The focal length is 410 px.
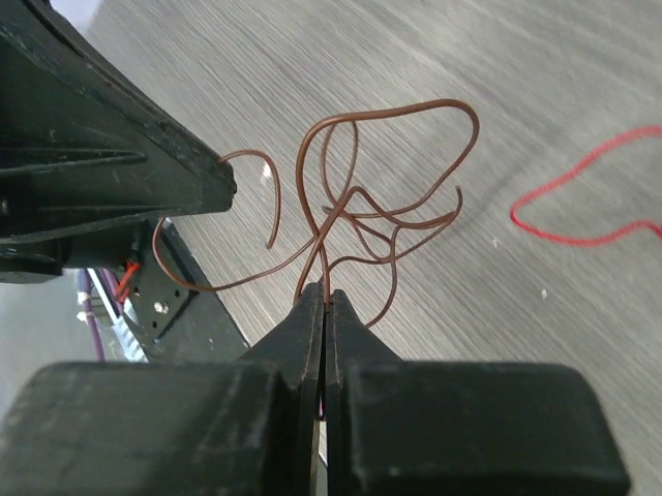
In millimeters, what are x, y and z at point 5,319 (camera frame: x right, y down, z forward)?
(-421, 93, 516)

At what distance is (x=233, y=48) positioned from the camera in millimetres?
321

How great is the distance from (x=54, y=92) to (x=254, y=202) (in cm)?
18.5

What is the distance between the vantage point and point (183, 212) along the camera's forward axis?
154 mm

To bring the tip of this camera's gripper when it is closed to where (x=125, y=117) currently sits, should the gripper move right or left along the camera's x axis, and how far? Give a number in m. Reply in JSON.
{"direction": "left", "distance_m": 0.063}

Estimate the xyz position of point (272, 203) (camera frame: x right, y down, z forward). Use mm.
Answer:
(-43, -32, 292)

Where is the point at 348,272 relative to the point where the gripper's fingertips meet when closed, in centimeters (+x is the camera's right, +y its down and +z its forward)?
(1.3, -0.2, 10.8)

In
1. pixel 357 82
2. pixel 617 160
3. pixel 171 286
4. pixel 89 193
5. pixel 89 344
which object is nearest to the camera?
pixel 89 193

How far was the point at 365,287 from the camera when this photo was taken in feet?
0.82

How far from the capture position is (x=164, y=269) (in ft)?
1.11

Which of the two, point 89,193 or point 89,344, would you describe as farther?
point 89,344

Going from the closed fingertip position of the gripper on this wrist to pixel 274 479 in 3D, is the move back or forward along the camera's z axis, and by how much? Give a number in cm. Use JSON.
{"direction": "back", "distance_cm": 10.4}

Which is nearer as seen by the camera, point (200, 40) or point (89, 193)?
point (89, 193)

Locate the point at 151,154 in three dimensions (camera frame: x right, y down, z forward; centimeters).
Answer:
(-6.2, -3.2, 13.8)

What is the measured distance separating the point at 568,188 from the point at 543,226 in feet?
0.07

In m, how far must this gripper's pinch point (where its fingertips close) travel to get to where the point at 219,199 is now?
0.06

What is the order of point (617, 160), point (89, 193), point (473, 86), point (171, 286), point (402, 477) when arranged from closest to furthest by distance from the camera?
1. point (402, 477)
2. point (89, 193)
3. point (617, 160)
4. point (473, 86)
5. point (171, 286)

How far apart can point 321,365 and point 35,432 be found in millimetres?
56

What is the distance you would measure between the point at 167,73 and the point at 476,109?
0.28 m

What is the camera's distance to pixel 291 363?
0.08 metres

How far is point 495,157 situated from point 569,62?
0.06m

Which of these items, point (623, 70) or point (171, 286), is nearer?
point (623, 70)

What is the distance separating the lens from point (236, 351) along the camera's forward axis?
30.4 centimetres

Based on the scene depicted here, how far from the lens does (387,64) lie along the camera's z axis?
0.25 metres

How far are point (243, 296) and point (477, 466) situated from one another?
0.28 meters

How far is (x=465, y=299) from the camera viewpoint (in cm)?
21.8

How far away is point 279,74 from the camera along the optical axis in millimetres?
294
